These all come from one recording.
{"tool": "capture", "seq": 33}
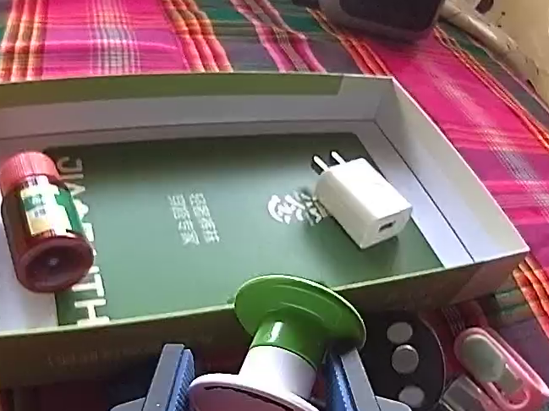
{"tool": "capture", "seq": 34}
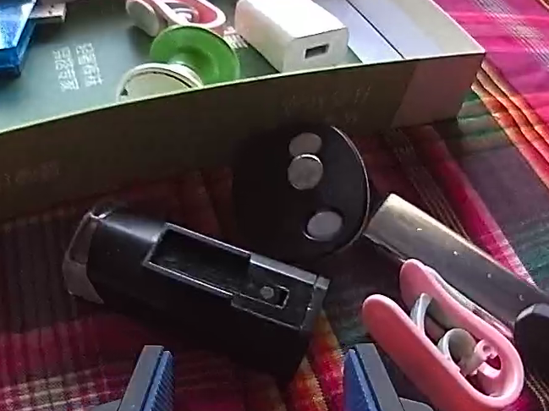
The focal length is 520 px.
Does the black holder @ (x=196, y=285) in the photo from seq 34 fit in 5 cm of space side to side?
Yes.

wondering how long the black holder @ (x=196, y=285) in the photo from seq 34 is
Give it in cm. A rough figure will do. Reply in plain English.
Measured along its longest side, the black holder @ (x=196, y=285) in the photo from seq 34 is about 7 cm.

